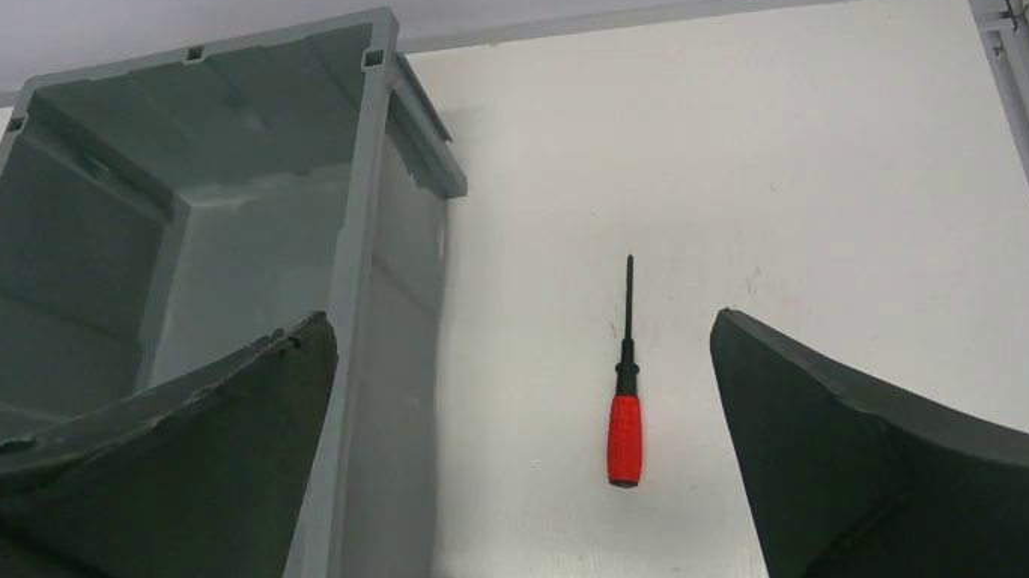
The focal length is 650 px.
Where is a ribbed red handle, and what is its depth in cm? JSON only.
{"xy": [625, 414], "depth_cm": 42.2}
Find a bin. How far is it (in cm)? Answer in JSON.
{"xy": [226, 175], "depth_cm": 57.1}
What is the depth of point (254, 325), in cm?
52.8
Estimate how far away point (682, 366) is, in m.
0.446
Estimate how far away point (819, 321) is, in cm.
44.0
